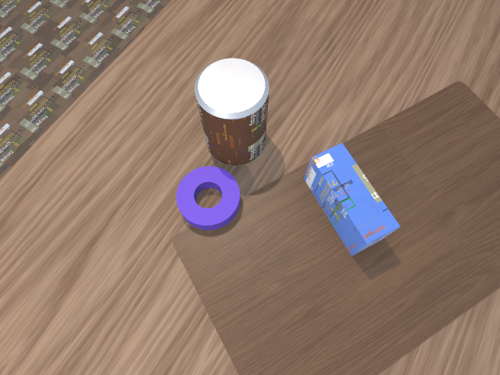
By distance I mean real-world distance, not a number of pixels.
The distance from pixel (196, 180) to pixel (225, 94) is 4.3 in.
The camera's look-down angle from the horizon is 68 degrees.
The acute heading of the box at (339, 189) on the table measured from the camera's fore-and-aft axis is 26 degrees.
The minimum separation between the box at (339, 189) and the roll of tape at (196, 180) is 3.1 in.
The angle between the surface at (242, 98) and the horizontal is 0 degrees.
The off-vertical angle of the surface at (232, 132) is 0 degrees.
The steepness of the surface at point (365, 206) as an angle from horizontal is 0 degrees.
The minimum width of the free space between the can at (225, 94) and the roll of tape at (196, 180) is 0.5 in.
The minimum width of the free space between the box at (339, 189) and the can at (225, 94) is 2.4 in.
